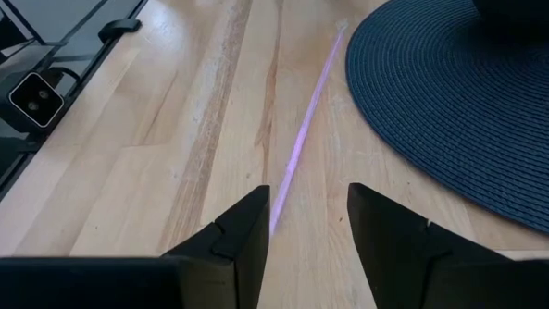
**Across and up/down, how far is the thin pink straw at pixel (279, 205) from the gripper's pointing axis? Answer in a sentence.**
In the tool frame, pointing the fingers straight at the thin pink straw at pixel (279, 205) calls for a shift of 0.4 in to the left and 2.6 in down.

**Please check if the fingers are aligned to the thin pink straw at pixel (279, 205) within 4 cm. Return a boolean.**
false

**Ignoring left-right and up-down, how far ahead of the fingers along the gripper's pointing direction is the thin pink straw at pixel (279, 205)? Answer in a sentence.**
Projected onto the approach axis, the distance from the fingertips to the thin pink straw at pixel (279, 205) comes to 3.8 in.

